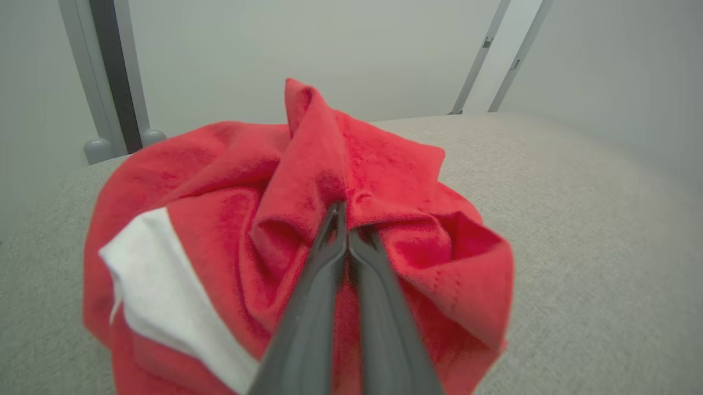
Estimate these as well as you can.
Question: Report the depth value at the point at [176, 361]. Tell me briefly.
Answer: Relative to the camera, the point at [176, 361] sits at a depth of 9.1 centimetres.

Question: Report the depth value at the point at [620, 127]. Tell me briefly.
Answer: Relative to the camera, the point at [620, 127] sits at a depth of 64.0 centimetres.

Question: Report the depth value at the point at [619, 38]. Tell me briefly.
Answer: Relative to the camera, the point at [619, 38] sits at a depth of 61.8 centimetres.

